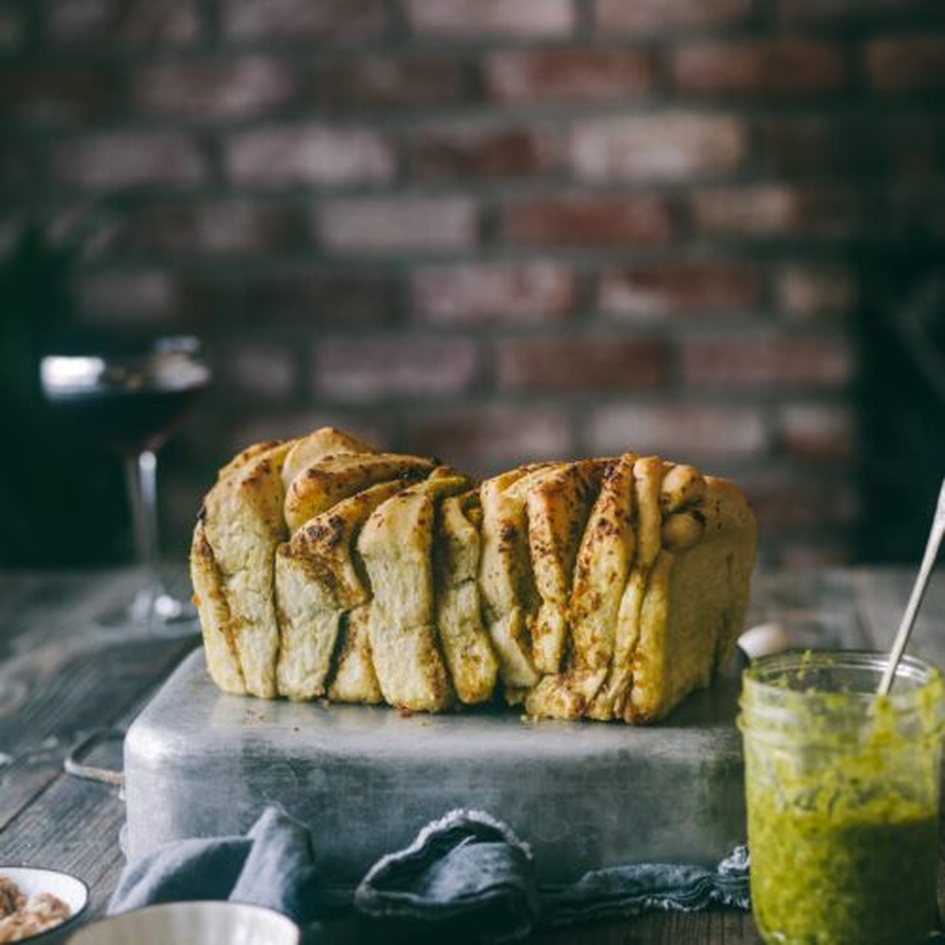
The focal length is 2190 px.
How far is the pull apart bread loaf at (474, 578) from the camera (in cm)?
153.6
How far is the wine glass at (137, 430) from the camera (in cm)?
215.6
